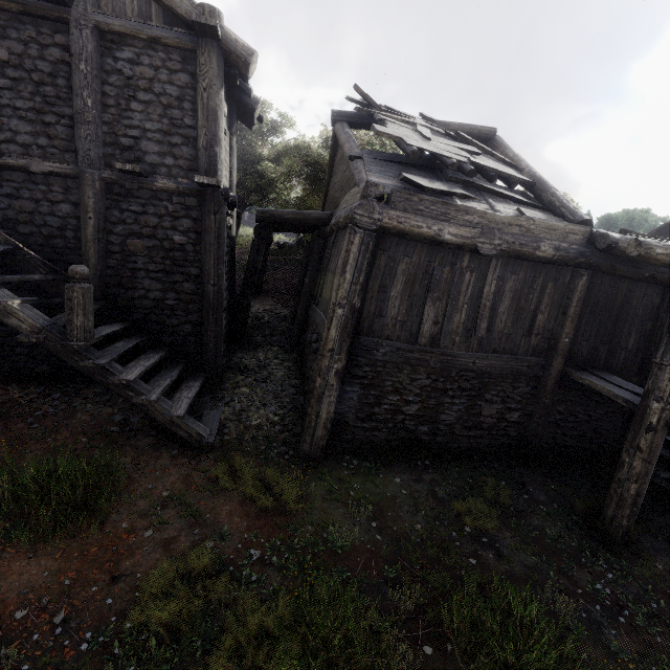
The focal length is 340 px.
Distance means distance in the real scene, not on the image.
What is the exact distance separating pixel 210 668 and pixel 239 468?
3.06 meters

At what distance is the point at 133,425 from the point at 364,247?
5.92m

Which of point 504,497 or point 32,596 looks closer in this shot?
point 32,596

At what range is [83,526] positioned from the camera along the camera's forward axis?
14.9 ft

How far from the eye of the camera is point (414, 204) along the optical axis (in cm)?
637

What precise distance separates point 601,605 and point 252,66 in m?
11.5

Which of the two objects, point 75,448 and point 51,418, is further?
point 51,418

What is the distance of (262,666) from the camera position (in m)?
3.40

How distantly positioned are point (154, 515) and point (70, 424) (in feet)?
10.5

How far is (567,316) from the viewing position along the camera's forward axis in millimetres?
7250

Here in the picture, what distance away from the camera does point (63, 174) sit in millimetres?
7055

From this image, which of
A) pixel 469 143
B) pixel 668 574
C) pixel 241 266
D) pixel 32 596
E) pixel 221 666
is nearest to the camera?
pixel 221 666

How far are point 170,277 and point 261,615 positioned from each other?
690cm

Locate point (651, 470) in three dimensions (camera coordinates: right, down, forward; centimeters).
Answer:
(525, 225, 555)

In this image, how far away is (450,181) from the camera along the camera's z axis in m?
7.29

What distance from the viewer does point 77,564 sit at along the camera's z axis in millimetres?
4180

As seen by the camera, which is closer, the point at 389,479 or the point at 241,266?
the point at 389,479

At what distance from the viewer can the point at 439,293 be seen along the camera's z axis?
6.80m

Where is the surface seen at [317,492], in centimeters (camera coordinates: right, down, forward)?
(-31, 281, 598)

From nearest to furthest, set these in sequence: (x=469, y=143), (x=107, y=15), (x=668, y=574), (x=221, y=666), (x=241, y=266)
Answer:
(x=221, y=666)
(x=668, y=574)
(x=107, y=15)
(x=469, y=143)
(x=241, y=266)

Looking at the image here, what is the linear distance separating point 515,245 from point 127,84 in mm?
8668

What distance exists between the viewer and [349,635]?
355 cm

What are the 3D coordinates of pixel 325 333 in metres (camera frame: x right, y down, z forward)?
(-0.19, -0.03, 6.45)
